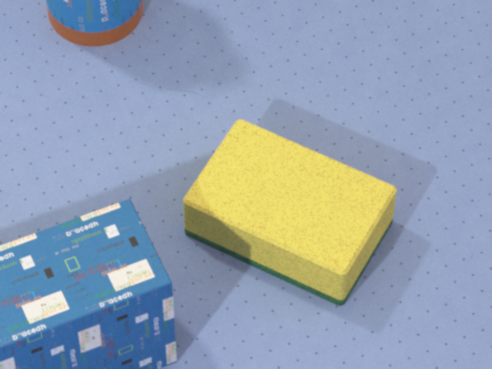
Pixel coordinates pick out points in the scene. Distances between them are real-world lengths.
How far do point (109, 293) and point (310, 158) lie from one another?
18.1 centimetres

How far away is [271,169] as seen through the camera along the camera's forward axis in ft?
3.748

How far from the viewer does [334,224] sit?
3.674ft

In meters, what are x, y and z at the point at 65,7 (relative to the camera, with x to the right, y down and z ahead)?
(-0.118, -0.116, 1.218)

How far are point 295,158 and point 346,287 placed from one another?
8.8cm

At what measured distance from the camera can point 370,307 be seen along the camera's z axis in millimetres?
1132

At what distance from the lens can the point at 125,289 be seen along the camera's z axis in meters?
1.031

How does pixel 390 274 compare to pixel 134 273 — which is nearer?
pixel 134 273

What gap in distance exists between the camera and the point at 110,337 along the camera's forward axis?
105.2 cm

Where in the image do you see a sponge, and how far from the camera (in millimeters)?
(289, 211), 1125 millimeters

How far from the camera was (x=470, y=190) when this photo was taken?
46.49 inches

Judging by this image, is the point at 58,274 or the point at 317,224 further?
the point at 317,224

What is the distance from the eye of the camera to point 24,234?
3.810 ft

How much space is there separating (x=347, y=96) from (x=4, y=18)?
9.42 inches

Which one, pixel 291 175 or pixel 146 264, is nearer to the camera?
pixel 146 264

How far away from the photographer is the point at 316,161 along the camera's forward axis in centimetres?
114.6

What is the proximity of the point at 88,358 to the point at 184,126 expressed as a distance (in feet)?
0.679

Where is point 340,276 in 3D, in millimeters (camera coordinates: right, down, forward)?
(56, 54, 1103)
